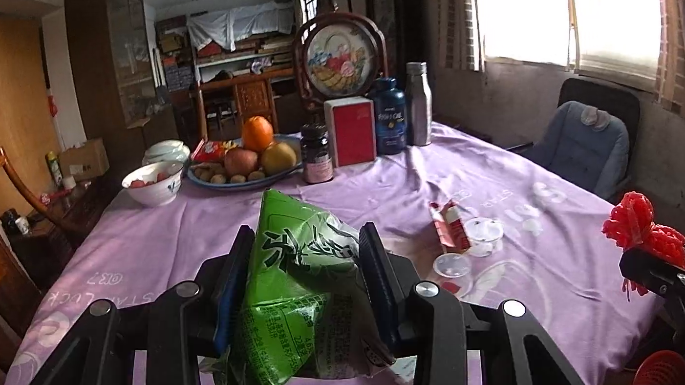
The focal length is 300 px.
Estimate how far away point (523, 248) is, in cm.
31.9
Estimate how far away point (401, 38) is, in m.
1.782
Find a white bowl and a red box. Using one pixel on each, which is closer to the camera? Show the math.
White bowl: pixel (161, 193), depth ≈ 55.9 cm
Red box: pixel (349, 116), depth ≈ 63.7 cm
Compare the depths: 55.9 < 63.7
Answer: white bowl
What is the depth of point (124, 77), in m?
2.189
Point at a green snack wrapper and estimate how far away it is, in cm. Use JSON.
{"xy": [306, 321], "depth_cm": 8.4}
